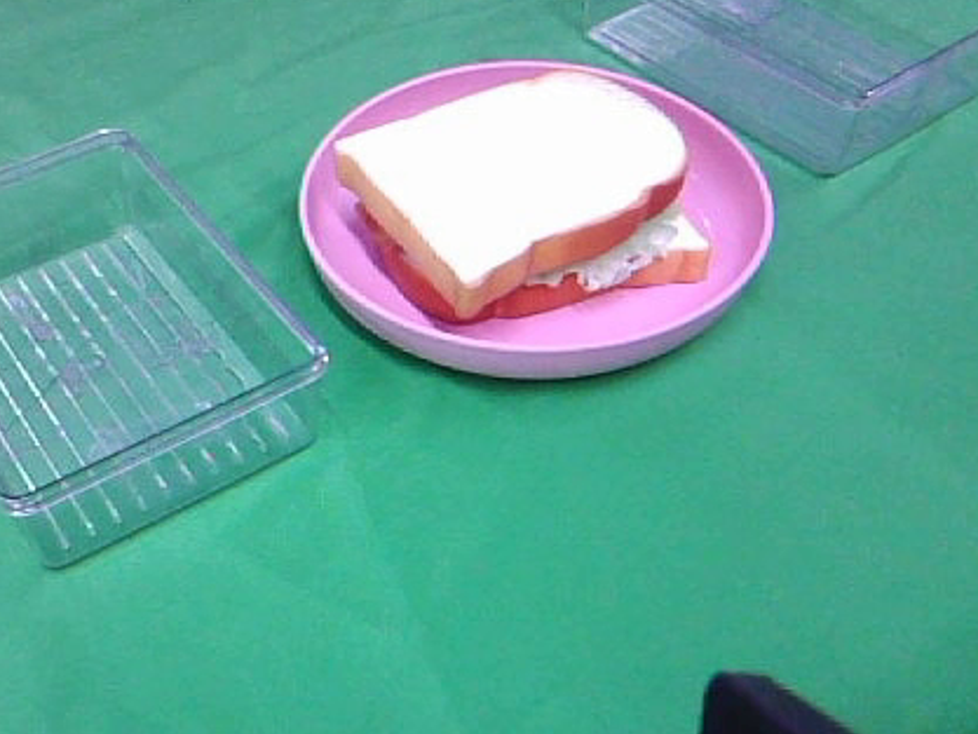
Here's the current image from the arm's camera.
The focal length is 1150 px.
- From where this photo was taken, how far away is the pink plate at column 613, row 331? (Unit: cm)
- 50.1 centimeters
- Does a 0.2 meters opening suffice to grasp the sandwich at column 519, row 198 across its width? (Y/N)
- Y
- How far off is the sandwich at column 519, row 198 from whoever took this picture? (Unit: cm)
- 49.9 centimeters
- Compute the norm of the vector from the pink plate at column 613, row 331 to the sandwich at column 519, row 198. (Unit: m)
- 0.070 meters
